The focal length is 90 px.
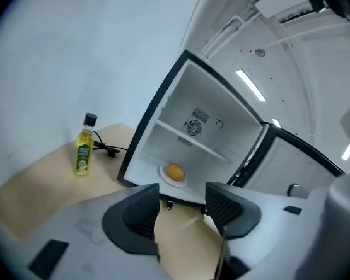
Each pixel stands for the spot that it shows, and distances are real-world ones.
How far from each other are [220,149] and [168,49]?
1128mm

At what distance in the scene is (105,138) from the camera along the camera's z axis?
0.482 m

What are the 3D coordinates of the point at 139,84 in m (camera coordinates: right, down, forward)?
(-0.324, -0.493, 0.748)

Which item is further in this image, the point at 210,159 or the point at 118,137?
the point at 118,137

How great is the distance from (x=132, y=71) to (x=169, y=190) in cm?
72.1

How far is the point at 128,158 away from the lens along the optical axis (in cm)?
27.1

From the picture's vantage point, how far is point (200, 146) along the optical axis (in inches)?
12.77

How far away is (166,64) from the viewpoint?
1.108 metres

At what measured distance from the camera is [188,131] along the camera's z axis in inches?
18.16

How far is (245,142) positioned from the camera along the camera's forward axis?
33.3 cm

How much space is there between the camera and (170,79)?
0.218 m

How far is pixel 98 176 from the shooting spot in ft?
0.905

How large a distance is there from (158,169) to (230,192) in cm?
40.6

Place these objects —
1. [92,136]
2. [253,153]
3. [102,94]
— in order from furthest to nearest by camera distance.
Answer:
[102,94] > [253,153] > [92,136]

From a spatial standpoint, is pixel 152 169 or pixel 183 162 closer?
pixel 152 169

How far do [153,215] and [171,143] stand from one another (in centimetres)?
41.5

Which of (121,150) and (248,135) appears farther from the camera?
(121,150)

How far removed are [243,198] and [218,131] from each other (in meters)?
0.486

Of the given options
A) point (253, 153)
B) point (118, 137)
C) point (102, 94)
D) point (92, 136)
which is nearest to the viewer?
point (92, 136)

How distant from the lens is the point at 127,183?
29.4cm

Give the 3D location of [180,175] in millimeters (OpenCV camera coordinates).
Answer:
(21, 156, 403)

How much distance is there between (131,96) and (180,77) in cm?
69.7

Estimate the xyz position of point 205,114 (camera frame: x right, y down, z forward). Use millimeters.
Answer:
(152, -129, 455)
